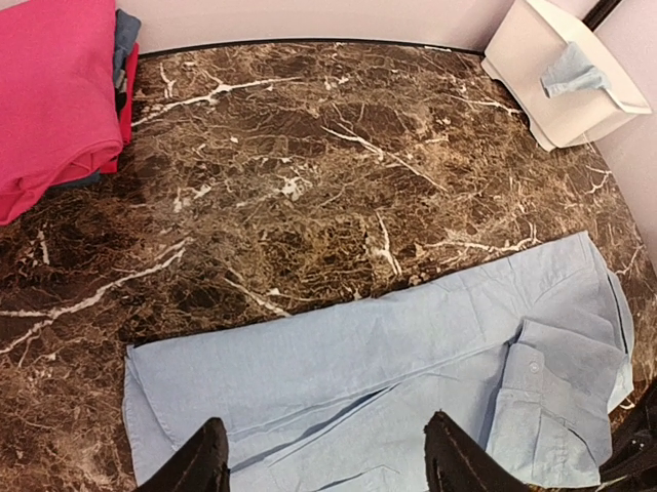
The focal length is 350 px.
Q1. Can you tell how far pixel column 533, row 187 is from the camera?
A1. 46.4 cm

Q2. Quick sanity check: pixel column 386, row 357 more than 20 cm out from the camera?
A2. yes

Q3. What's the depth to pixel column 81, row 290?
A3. 27.2 cm

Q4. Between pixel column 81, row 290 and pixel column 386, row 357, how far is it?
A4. 28.8 cm

